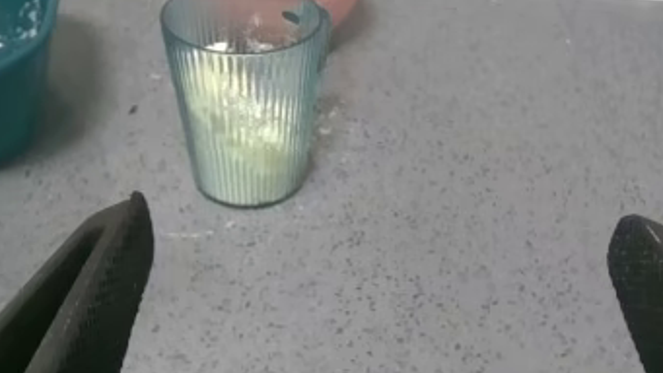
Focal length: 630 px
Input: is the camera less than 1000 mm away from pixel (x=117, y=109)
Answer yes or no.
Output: yes
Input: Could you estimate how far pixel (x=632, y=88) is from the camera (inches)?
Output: roughly 20.5 in
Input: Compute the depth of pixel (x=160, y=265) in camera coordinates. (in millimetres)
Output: roughly 347 mm
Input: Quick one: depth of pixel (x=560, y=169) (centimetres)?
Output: roughly 43.2 cm
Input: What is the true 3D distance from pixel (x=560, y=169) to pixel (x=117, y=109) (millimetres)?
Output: roughly 311 mm
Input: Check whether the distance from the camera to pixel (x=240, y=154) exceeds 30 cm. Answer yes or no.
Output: yes
